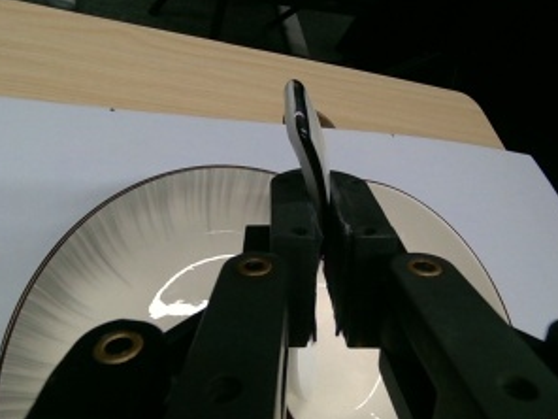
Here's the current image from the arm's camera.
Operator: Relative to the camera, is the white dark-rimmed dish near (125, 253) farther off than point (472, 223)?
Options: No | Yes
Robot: No
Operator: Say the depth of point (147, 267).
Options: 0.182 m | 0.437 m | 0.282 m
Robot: 0.182 m
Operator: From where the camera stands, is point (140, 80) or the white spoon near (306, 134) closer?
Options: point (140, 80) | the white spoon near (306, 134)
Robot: the white spoon near (306, 134)
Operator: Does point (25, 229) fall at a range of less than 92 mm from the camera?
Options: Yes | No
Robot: No
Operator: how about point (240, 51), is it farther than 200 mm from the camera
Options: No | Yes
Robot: Yes
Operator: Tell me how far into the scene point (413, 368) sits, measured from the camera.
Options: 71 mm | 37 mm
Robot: 71 mm
